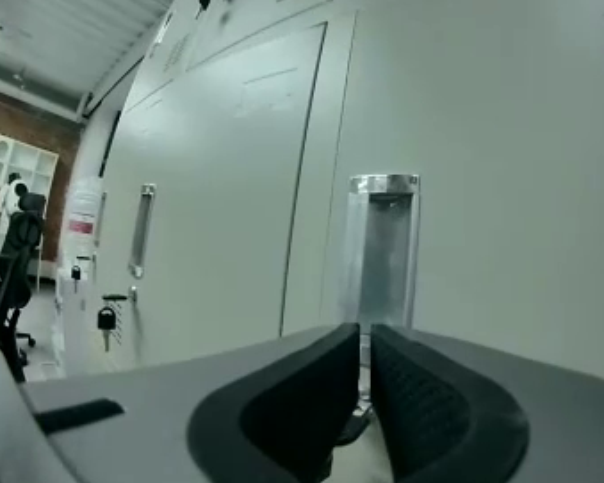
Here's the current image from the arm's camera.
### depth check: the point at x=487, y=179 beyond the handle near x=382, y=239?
No.

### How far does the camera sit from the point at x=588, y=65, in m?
0.070 metres.

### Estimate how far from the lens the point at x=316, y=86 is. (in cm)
18.5 centimetres.

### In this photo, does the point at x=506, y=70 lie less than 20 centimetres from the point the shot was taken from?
Yes.

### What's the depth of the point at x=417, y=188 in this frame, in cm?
13.4 centimetres.

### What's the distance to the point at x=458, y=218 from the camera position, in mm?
120 millimetres.

